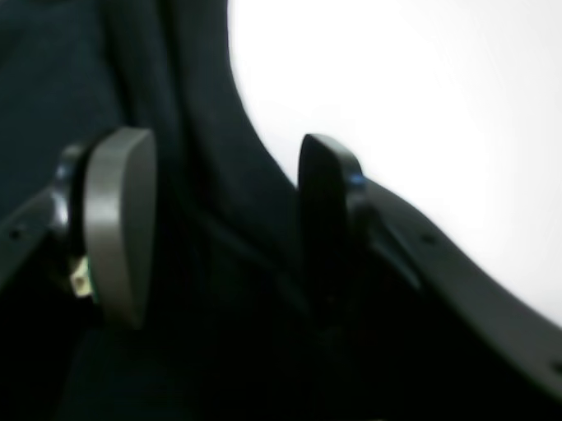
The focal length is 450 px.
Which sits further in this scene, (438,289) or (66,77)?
(66,77)

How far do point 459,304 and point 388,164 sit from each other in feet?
0.371

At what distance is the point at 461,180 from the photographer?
0.172 meters

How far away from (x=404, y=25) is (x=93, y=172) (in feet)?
0.437

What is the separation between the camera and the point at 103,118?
16.6cm

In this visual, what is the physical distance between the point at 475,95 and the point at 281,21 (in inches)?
3.00

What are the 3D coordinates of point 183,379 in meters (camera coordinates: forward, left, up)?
(0.166, 0.037, -0.063)

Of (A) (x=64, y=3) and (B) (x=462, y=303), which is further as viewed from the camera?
(A) (x=64, y=3)

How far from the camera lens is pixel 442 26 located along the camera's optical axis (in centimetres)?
17.1

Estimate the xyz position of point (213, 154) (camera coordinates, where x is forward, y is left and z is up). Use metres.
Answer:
(0.165, 0.025, 0.021)

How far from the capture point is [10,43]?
6.62 inches

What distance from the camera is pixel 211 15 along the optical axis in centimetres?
17.8

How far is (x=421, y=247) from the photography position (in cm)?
8.0

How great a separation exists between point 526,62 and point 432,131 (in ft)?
0.125

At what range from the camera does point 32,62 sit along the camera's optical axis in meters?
0.167

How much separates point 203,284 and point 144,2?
11.6 cm

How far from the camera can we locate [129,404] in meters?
0.168

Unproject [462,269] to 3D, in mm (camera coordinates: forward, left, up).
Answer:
(75, -28, -9)

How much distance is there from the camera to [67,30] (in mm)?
170

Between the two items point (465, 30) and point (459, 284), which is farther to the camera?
point (465, 30)
